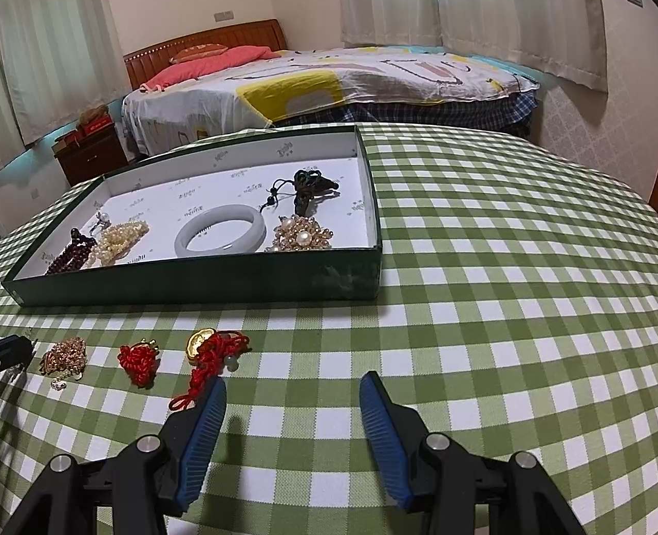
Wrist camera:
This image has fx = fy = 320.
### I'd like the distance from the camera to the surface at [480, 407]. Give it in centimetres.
approximately 11.7 centimetres

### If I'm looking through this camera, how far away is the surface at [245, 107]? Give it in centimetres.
approximately 49.4 centimetres

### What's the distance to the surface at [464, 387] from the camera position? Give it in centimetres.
approximately 12.6 centimetres

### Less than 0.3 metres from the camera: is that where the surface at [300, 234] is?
yes

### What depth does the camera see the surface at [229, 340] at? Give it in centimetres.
approximately 14.6 centimetres

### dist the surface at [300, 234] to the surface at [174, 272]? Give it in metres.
approximately 0.078 metres

